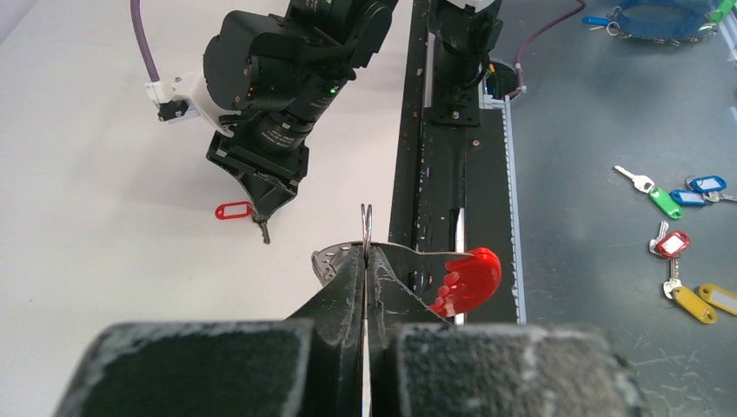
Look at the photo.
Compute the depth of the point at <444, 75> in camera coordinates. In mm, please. About 564mm
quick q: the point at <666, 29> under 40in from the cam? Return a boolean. True
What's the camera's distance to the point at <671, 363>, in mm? About 395mm
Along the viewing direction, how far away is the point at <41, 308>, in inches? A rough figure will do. About 17in
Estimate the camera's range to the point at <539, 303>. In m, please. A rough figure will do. About 0.43m
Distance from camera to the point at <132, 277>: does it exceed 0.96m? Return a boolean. False
